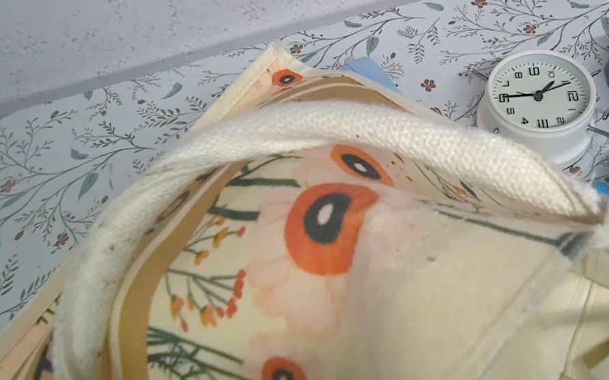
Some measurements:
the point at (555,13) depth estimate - 49 centimeters
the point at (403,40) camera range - 53 centimeters
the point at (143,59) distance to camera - 62 centimeters
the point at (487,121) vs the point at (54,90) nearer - The point at (487,121)
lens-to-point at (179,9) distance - 58 centimeters
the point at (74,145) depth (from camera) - 57 centimeters
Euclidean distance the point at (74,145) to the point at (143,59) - 13 centimeters
